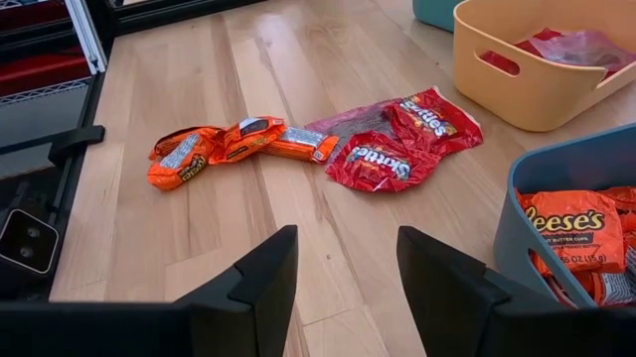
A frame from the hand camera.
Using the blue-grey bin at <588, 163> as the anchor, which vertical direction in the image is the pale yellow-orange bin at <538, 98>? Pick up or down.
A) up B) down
A) up
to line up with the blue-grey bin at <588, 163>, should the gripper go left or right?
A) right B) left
A) right
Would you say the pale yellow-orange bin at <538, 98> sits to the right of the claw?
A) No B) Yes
B) Yes
